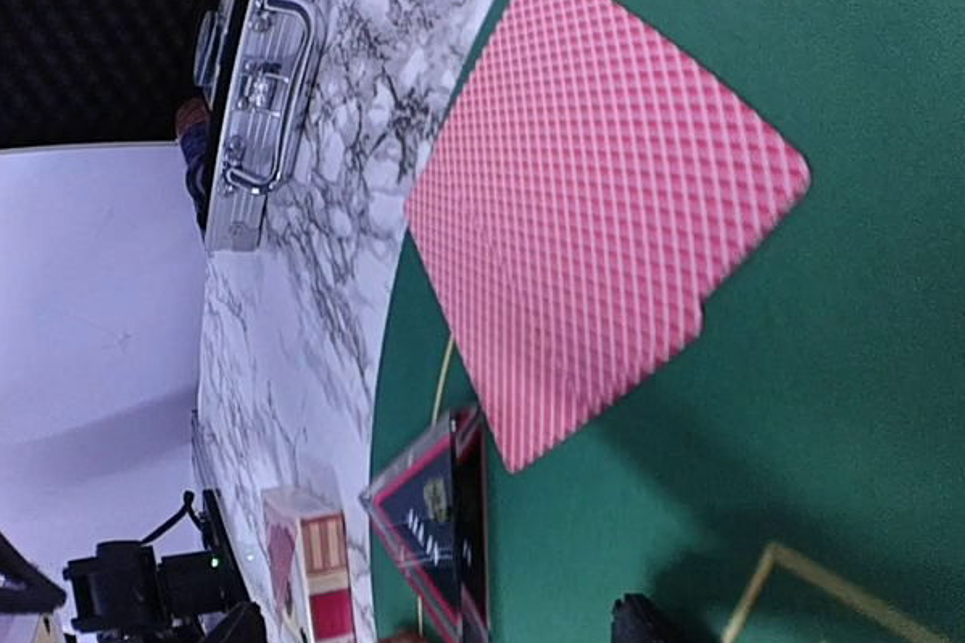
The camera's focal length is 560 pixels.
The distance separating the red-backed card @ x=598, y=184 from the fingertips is 91 mm.
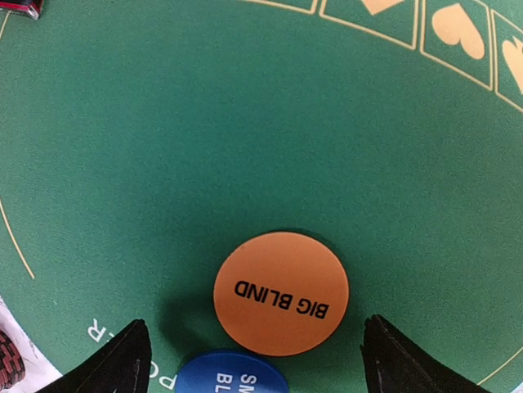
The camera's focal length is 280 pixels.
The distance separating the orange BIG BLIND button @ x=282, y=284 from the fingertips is 22 mm.
